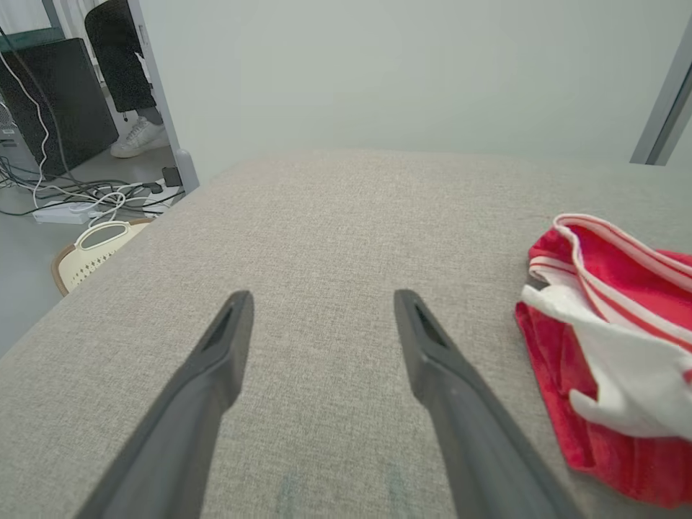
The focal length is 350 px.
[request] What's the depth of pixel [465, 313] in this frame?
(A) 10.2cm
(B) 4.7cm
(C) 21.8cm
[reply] C
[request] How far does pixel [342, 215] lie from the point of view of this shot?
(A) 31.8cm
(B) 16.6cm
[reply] A
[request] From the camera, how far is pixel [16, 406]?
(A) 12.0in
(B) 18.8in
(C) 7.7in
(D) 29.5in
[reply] C
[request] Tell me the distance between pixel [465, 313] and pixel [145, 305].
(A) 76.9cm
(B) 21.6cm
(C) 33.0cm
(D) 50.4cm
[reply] B
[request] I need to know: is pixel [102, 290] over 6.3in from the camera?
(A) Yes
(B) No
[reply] A
